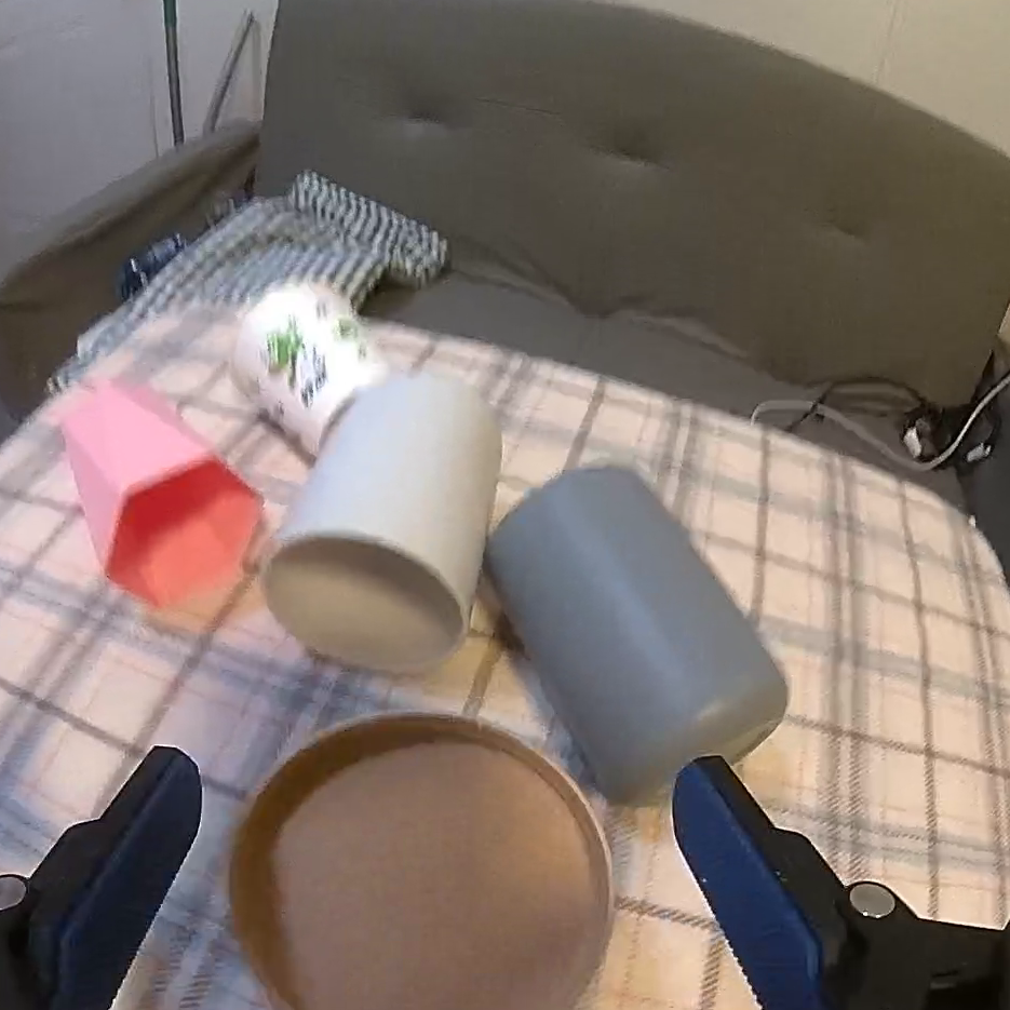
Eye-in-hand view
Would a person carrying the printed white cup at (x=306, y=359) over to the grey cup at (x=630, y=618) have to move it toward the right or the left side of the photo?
right
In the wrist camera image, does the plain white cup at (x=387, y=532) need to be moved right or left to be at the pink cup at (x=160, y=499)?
left
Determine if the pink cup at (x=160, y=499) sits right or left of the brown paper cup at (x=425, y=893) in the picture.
left
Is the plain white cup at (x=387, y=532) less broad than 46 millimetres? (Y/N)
N
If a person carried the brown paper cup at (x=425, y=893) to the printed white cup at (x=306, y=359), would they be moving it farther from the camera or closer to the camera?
farther
